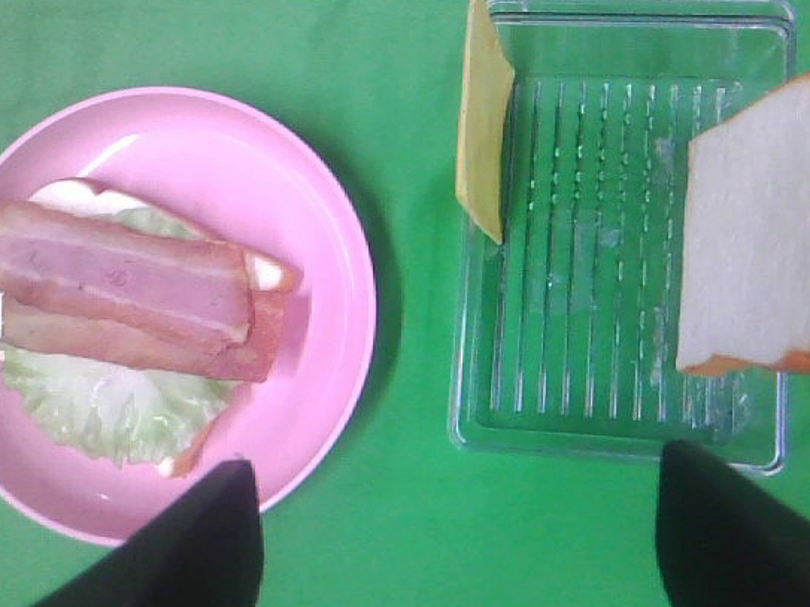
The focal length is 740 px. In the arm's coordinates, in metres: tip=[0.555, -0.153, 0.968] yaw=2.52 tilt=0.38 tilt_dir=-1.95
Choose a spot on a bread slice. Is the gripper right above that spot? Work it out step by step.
Bread slice: at (806, 199)
Spot straight below the gripper: (480, 375)
Error right in the picture ≈ 0.108 m
Error up in the picture ≈ 0.069 m
Picture right, in the arm's axes = (cos(yaw), sin(yaw)) = (cos(2.52), sin(2.52)) = (-0.813, 0.582)
Picture up, in the arm's axes = (-sin(yaw), cos(yaw)) = (-0.582, -0.813)
Move = error right × picture right + error up × picture up = 0.108 × (-0.813, 0.582) + 0.069 × (-0.582, -0.813) = (-0.128, 0.007) m
New position = tip + move = (0.555, -0.153) + (-0.128, 0.007) = (0.427, -0.146) m
Distance to move = √((-0.128)² + 0.007²) = 0.128 m
Lined up (within 0.02 m)? 0.128 ≥ 0.02, so no
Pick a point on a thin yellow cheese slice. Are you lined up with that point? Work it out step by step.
Thin yellow cheese slice: at (487, 72)
Spot straight below the gripper: (480, 375)
Error right in the picture ≈ 0.003 m
Error up in the picture ≈ 0.135 m
Picture right, in the arm's axes = (cos(yaw), sin(yaw)) = (cos(2.52), sin(2.52)) = (-0.813, 0.582)
Picture up, in the arm's axes = (-sin(yaw), cos(yaw)) = (-0.582, -0.813)
Move = error right × picture right + error up × picture up = 0.003 × (-0.813, 0.582) + 0.135 × (-0.582, -0.813) = (-0.081, -0.108) m
New position = tip + move = (0.555, -0.153) + (-0.081, -0.108) = (0.474, -0.261) m
Distance to move = √((-0.081)² + (-0.108)²) = 0.135 m
Lined up (within 0.02 m)? 0.135 ≥ 0.02, so no
